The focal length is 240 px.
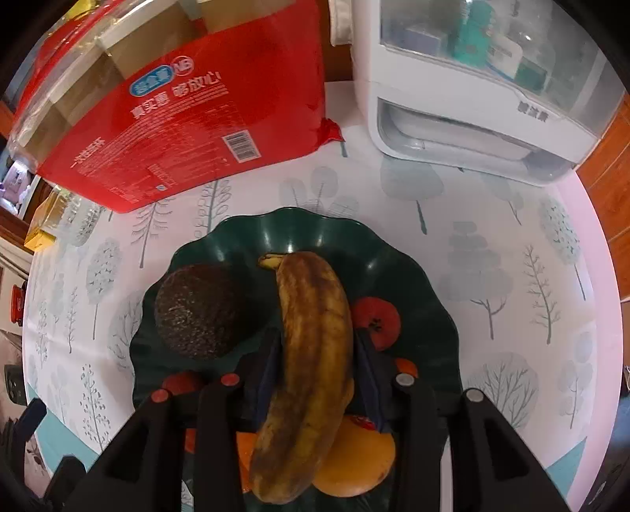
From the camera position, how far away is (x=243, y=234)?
16.8cm

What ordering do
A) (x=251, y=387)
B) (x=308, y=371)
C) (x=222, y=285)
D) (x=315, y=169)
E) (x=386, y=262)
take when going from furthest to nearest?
(x=315, y=169), (x=386, y=262), (x=222, y=285), (x=308, y=371), (x=251, y=387)

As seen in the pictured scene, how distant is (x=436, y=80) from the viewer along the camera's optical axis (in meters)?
0.100

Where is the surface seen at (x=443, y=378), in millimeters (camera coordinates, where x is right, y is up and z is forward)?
(79, -66, 122)

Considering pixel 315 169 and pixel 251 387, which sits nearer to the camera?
pixel 251 387

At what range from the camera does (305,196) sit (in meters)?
0.200

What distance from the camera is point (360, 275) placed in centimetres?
15.5

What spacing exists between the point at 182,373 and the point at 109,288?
165 mm

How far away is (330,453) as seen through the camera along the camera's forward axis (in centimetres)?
9.6

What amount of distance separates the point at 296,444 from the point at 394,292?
0.348 feet

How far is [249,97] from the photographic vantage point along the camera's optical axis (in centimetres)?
13.1

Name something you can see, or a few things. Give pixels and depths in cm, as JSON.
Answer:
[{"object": "dark rough-skinned avocado", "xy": [201, 311], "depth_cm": 12.0}, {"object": "dark green scalloped plate", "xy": [398, 256], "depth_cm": 14.8}, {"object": "orange citrus", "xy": [355, 460], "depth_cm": 9.1}, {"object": "brown-spotted overripe banana", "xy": [310, 354], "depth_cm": 9.8}, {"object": "red round fruit", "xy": [375, 320], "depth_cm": 13.2}]

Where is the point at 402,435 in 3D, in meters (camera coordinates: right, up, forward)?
(0.026, -0.049, 0.056)

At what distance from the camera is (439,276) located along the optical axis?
0.165 m

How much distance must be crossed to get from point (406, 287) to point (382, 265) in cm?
2.1

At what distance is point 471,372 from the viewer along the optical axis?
0.140m

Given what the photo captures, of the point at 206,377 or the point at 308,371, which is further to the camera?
the point at 206,377

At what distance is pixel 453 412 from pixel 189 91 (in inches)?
8.57
